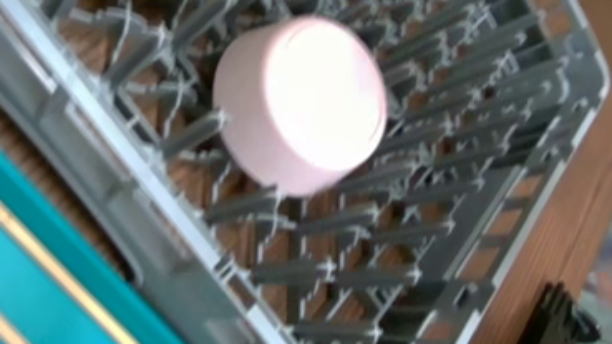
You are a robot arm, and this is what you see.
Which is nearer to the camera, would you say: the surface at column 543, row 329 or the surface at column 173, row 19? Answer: surface at column 173, row 19
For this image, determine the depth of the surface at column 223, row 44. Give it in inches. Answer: 15.1
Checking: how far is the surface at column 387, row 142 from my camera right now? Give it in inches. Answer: 17.2
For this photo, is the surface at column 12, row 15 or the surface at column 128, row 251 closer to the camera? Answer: surface at column 12, row 15
